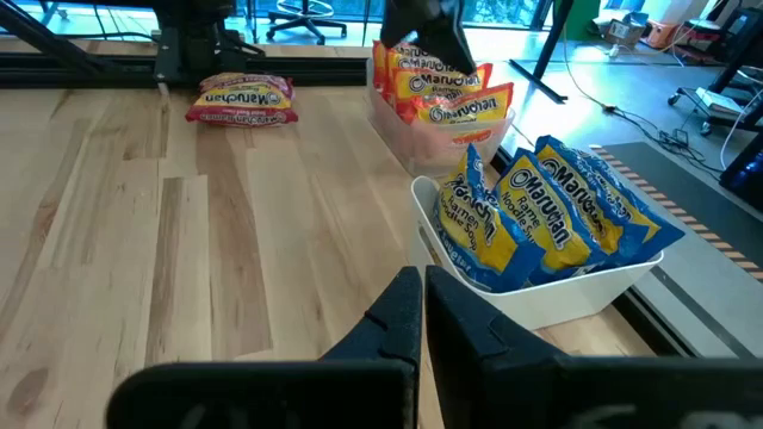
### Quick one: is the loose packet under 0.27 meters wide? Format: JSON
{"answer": true}

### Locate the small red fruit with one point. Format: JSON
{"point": null}

